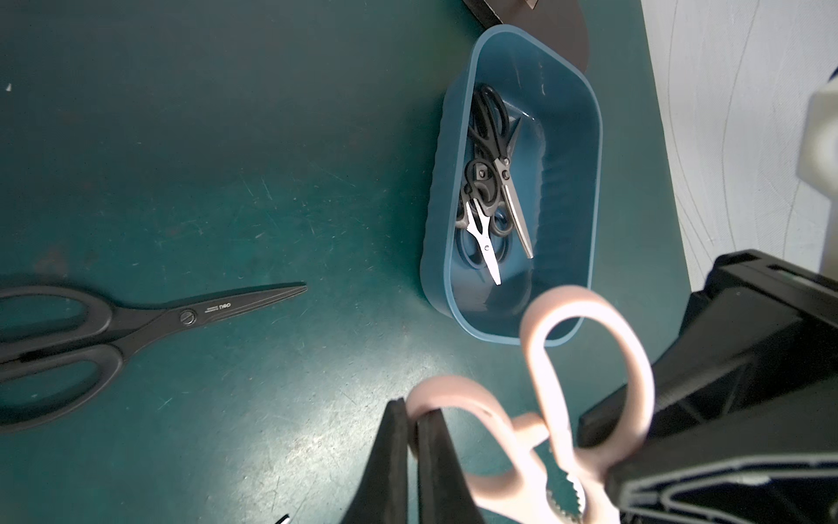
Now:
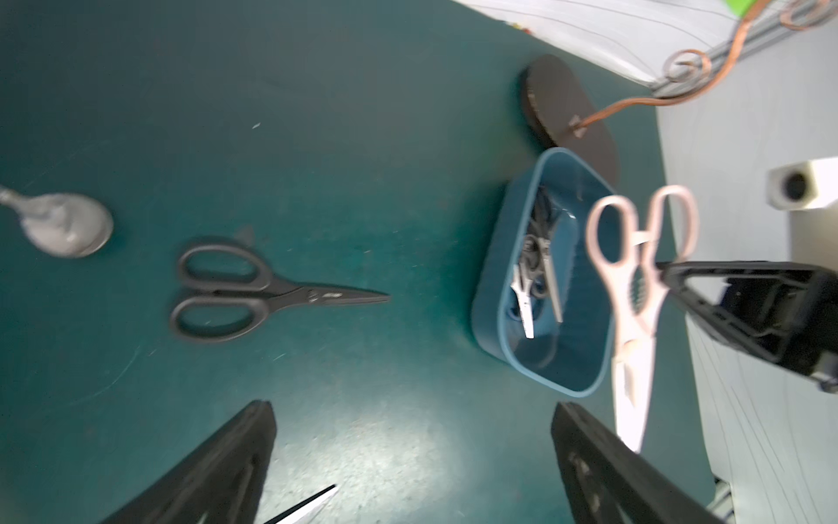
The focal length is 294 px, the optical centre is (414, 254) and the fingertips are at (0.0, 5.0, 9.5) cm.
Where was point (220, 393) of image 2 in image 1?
[90, 473]
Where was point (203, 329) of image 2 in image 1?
[32, 405]
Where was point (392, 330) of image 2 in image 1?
[319, 324]
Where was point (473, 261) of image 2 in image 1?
[415, 210]
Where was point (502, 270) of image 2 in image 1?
[443, 216]
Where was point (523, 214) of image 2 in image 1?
[461, 133]
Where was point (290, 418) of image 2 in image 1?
[203, 469]
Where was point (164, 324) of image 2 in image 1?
out of view
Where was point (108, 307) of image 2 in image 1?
out of view
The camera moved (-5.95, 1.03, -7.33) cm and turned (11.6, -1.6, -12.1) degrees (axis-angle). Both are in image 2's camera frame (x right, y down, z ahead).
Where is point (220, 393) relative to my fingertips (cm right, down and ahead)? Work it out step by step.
In image 1: (90, 473)
Lens distortion: small
Without the rotation = (90, 473) rotated by (-11.6, 1.6, 12.1) degrees = (7, 483)
Parallax in x = 7 − 220 = -213 px
Pixels from centre = 7 − 414 = -407 px
Depth = (focal length × move right − pixels from centre × move ahead) / parallax = (294 × (-5.95) − (-407) × (-7.33)) / (-213) = (-1749.3 − 2983.31) / (-213) = -4732.61 / (-213) = 22.2 cm
Right of the camera ≈ -14.7 cm
Down from the camera ≈ 9.8 cm
Offset = (right, down, depth) − fingertips = (-14.7, 9.8, 22.2) − (0.0, 5.0, 9.5) = (-14.7, 4.8, 12.7) cm
Between the fingers? no
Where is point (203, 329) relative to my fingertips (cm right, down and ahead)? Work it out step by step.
In image 1: (32, 405)
Lens distortion: small
Without the rotation = (32, 405) rotated by (-11.6, 1.6, 12.1) degrees = (-14, 387)
Parallax in x = -14 − 203 = -217 px
Pixels from centre = -14 − 414 = -428 px
Depth = (focal length × move right − pixels from centre × move ahead) / parallax = (294 × (-5.95) − (-428) × (-7.33)) / (-217) = (-1749.3 − 3137.24) / (-217) = -4886.54 / (-217) = 22.5 cm
Right of the camera ≈ -16.2 cm
Down from the camera ≈ 5.4 cm
Offset = (right, down, depth) − fingertips = (-16.2, 5.4, 22.5) − (0.0, 5.0, 9.5) = (-16.2, 0.4, 13.0) cm
Between the fingers? no
